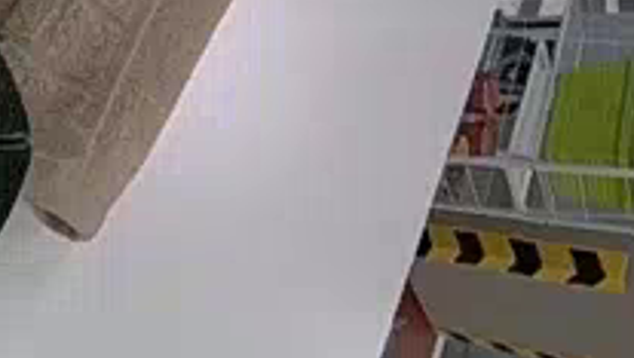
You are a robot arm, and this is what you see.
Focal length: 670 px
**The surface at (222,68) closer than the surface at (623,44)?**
yes

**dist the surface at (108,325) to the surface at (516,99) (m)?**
about 2.51 meters

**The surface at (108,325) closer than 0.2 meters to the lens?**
no

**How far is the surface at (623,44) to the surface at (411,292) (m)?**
about 1.29 meters

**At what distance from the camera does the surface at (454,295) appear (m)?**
about 2.72 meters

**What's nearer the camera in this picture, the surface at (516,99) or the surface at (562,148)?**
the surface at (562,148)

